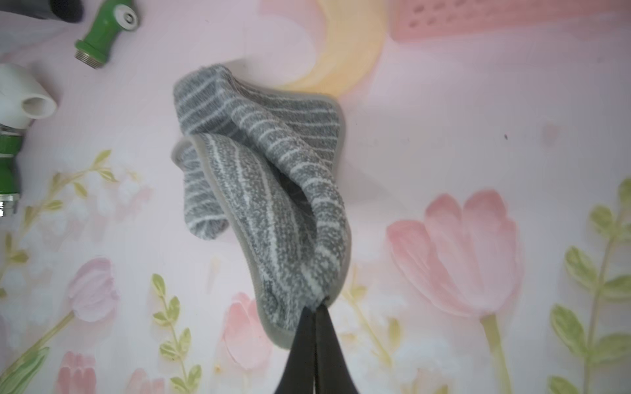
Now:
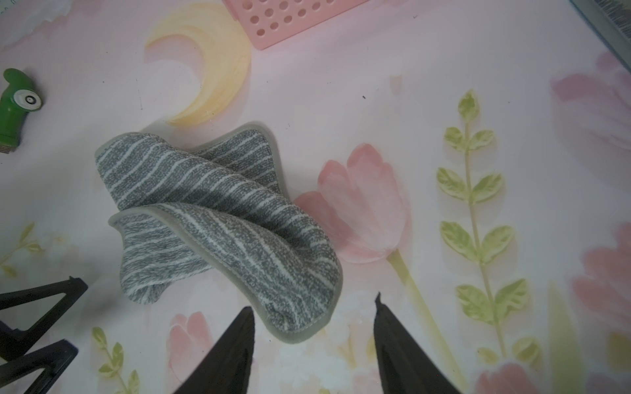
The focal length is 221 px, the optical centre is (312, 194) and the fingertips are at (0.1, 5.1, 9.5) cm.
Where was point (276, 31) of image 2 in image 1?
[430, 27]
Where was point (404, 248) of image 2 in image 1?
[503, 316]
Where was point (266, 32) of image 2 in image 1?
[419, 25]
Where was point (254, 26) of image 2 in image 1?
[412, 16]
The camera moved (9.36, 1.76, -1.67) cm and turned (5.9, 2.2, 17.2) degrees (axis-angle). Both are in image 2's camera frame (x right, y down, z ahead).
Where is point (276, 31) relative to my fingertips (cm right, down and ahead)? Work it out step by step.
Same point in image 1: (430, 27)
Lens distortion: small
Corrected for the turn = (430, 27) rotated by (-5.9, -2.2, -17.2) degrees = (365, 39)
Disparity in x = 365 − 276 = 89 px
Pixels from centre = 365 − 312 = 53 px
Depth = (focal length × move right − pixels from centre × move ahead) ÷ disparity = (221 × 9.36 − 53 × (-1.67)) ÷ 89 = (2068.56 − (-88.51)) ÷ 89 = 2157.07 ÷ 89 = 24.2 cm
Right of the camera ≈ -3.9 cm
Down from the camera ≈ -16.6 cm
From the fingertips = (right, down, depth) − fingertips = (-3.9, -16.6, 24.2) − (0.1, 5.1, 9.5) = (-4.0, -21.7, 14.7) cm
Between the fingers? no
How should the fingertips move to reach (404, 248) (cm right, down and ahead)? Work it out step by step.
Same point in image 1: (503, 316)
Lens distortion: small
Corrected for the turn = (503, 316) rotated by (-5.9, -2.2, -17.2) degrees = (528, 279)
Disparity in x = 528 − 404 = 124 px
Pixels from centre = 528 − 312 = 216 px
Depth = (focal length × move right − pixels from centre × move ahead) ÷ disparity = (221 × 9.36 − 216 × (-1.67)) ÷ 124 = (2068.56 − (-360.72)) ÷ 124 = 2429.28 ÷ 124 = 19.6 cm
Right of the camera ≈ 8.2 cm
Down from the camera ≈ 4.5 cm
From the fingertips = (right, down, depth) − fingertips = (8.2, 4.5, 19.6) − (0.1, 5.1, 9.5) = (8.1, -0.6, 10.1) cm
Between the fingers? no
